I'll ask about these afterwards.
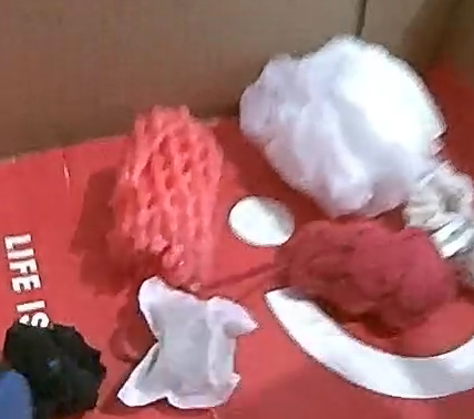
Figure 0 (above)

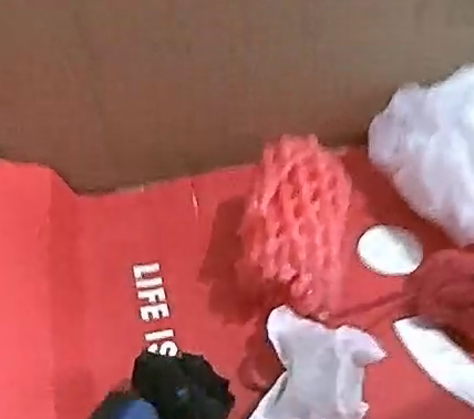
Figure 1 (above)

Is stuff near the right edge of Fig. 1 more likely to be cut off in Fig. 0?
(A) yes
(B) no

B

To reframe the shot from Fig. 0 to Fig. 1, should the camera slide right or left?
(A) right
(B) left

B

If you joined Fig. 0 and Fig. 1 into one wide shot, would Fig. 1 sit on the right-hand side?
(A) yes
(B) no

B

